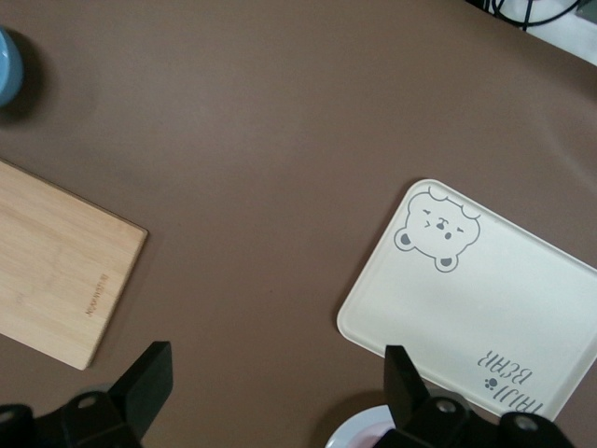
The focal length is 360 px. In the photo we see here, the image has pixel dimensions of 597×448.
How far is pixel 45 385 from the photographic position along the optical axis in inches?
21.94

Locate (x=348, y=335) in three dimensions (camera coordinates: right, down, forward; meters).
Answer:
(0.070, 0.161, 0.541)

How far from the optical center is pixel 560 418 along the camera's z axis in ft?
1.844

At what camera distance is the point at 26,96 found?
1.662 ft

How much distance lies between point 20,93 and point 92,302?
31.4 centimetres

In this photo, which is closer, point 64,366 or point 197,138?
point 197,138

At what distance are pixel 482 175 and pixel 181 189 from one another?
43.7 centimetres

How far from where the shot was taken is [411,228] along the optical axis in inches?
20.77

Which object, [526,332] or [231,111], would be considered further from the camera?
[526,332]

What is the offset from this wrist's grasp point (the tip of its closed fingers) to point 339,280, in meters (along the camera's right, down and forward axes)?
(0.066, 0.016, 0.375)

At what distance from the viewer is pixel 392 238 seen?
20.83 inches

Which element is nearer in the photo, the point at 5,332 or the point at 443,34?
the point at 443,34

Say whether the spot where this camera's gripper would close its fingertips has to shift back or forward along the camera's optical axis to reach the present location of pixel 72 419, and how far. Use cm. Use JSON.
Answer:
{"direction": "back", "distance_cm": 6.6}

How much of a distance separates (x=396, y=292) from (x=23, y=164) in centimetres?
57.5

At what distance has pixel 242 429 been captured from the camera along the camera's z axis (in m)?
0.567

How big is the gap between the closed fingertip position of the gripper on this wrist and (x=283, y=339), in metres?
0.400

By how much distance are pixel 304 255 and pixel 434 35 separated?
357 mm

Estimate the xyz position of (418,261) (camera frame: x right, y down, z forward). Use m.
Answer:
(0.173, 0.050, 0.533)

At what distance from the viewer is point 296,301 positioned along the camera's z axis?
543 millimetres

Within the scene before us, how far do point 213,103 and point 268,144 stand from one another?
0.315ft

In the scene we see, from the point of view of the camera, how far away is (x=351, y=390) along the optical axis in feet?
1.833

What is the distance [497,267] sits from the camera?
53.3 centimetres

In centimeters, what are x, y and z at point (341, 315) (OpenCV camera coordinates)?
(6.0, 12.9, 53.8)

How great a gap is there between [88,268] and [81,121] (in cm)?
21.0

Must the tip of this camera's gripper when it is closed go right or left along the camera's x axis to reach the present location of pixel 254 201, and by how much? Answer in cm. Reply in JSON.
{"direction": "left", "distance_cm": 5.8}
